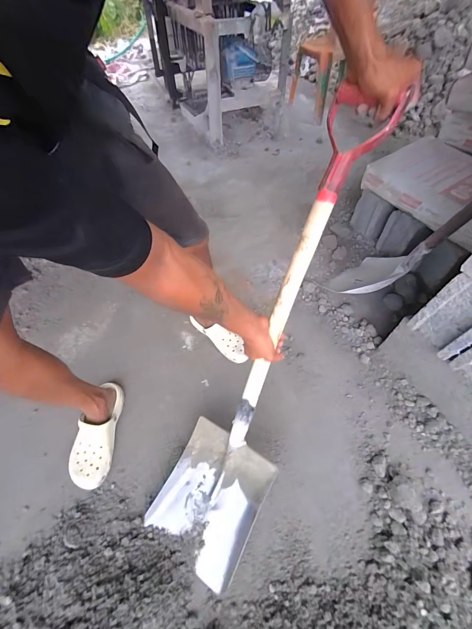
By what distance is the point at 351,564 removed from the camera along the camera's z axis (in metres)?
0.634

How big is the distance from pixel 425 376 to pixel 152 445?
0.806m

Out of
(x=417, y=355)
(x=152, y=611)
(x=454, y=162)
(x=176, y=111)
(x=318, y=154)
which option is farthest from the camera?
(x=176, y=111)

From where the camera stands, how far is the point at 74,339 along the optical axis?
38.45 inches

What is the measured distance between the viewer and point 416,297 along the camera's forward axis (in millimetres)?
1012

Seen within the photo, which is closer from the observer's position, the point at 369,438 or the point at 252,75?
the point at 369,438

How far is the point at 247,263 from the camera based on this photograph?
1.197m

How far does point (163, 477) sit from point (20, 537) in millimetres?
348

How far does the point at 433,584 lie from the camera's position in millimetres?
577

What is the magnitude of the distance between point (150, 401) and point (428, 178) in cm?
124.4

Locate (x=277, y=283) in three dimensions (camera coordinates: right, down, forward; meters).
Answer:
(0.171, -0.125, 1.122)

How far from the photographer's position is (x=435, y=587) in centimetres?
57.2

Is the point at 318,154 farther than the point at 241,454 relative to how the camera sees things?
Yes

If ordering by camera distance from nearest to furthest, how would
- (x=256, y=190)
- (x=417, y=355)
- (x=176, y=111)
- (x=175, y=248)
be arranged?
(x=175, y=248), (x=417, y=355), (x=256, y=190), (x=176, y=111)

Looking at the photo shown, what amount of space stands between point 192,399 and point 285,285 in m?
0.517

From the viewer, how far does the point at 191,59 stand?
1937mm

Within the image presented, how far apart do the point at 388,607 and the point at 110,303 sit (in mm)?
1136

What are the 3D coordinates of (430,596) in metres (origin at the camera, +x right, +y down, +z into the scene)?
(0.394, 0.571, 0.558)

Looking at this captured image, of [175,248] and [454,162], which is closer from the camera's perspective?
[175,248]

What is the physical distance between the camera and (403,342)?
0.812 metres

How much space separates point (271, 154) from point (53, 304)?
153.6cm

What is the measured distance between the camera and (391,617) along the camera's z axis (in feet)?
1.836

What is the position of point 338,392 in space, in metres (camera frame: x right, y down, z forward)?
(0.320, 0.245, 0.863)
